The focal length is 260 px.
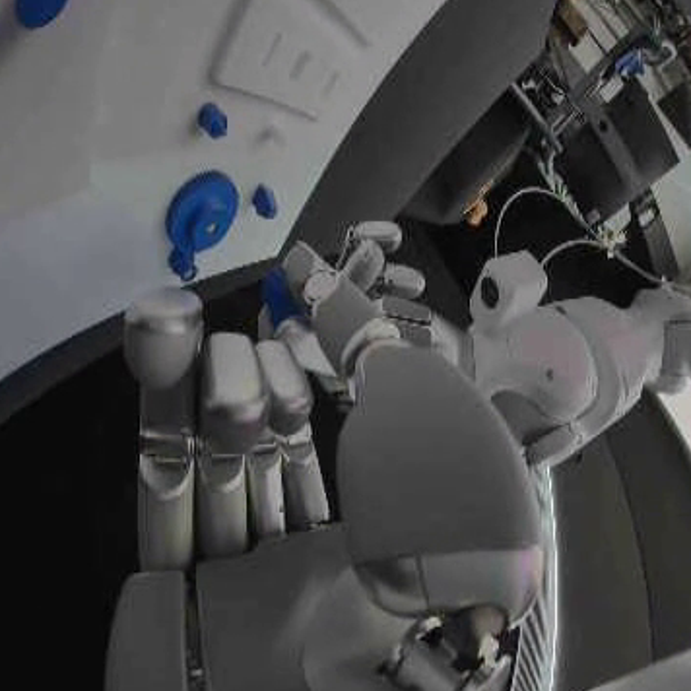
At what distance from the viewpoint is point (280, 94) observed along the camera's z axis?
0.144m

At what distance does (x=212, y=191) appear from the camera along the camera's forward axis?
6.26 inches

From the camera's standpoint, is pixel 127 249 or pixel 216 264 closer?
pixel 127 249

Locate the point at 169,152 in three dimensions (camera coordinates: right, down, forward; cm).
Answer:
(-10.3, -9.6, 12.2)

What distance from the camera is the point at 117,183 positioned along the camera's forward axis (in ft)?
0.345

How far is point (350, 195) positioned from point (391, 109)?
0.419ft

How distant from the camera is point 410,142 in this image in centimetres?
36.6

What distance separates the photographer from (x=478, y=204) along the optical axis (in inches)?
63.60

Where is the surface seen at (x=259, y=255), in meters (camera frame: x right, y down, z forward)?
(-0.103, -0.089, 0.301)

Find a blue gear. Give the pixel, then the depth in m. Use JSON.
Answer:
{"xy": [204, 214], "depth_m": 0.160}

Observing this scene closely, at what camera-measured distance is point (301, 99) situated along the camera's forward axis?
16.2cm

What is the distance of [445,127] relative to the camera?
0.397m

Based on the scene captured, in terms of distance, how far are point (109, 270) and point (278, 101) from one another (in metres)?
0.151

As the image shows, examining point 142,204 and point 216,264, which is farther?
point 216,264

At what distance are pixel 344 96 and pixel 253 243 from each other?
154mm

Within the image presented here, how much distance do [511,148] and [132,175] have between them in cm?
131.9

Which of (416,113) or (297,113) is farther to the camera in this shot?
(416,113)

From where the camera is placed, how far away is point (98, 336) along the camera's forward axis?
0.168m
